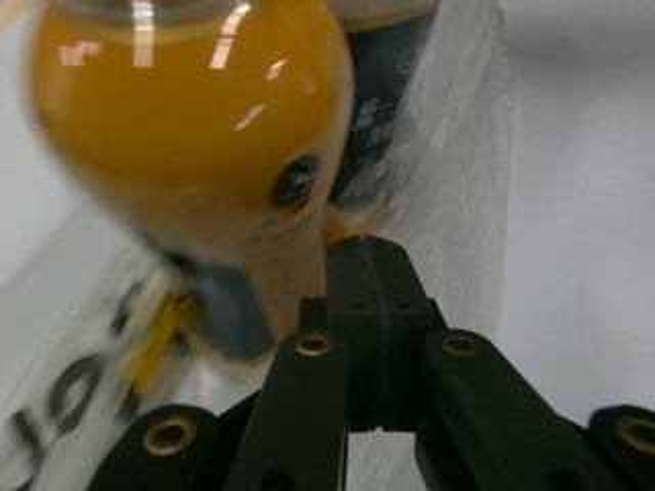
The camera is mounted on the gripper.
Looking at this photo, is the surface at [154, 156] or the surface at [117, 301] farther from where the picture was taken?
Looks like the surface at [117, 301].
Say the depth of the surface at [291, 207]. Measure in cm. Round it.
Estimated at 9 centimetres.
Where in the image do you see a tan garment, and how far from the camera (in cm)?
I can't answer that: there isn't a tan garment in the photo.
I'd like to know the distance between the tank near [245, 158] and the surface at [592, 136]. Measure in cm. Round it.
This photo doesn't show any tank.
